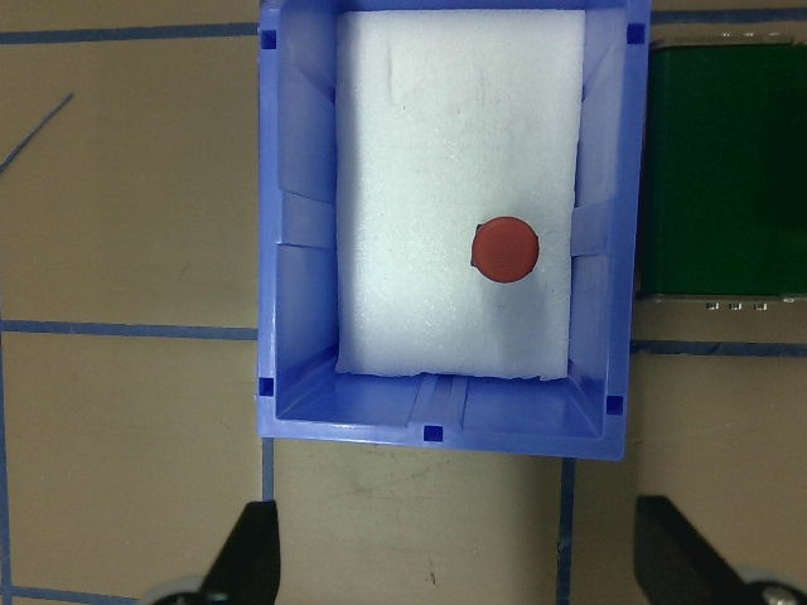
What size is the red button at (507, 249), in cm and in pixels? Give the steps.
Actual span ≈ 3.8 cm
Edge pixels: (472, 249), (539, 249)
Apparent span = 539 − 472 = 67 px
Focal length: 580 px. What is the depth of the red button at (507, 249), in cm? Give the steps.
Distance from the camera = focal length × actual span ÷ apparent span = 580 × 3.8 ÷ 67 = 32.9 cm
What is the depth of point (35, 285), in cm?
48.8
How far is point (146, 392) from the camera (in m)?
0.48
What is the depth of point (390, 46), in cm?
41.1
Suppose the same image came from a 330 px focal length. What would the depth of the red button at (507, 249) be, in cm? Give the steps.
Distance from the camera = focal length × actual span ÷ apparent span = 330 × 3.8 ÷ 67 = 18.7 cm
